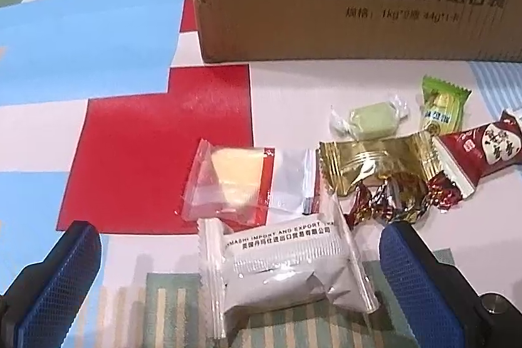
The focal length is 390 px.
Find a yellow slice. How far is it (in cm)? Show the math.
Pixel: (238, 179)
Edge pixels: (216, 177), (261, 179)
Apparent span = sqrt((261 - 216)**2 + (179 - 177)**2) = 45 px
Real span ~ 2.0 cm
Distance from the camera = focal length * real span / apparent span = 390 * 2.0 / 45 = 17.3 cm
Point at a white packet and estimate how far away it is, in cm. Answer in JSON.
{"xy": [285, 270], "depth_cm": 12.0}
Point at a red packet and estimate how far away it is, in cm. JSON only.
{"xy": [485, 148], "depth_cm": 15.7}
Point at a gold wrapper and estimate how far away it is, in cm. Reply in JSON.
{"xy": [376, 160], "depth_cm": 16.8}
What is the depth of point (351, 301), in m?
0.116
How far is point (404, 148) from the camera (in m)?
0.173
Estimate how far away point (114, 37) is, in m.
0.260
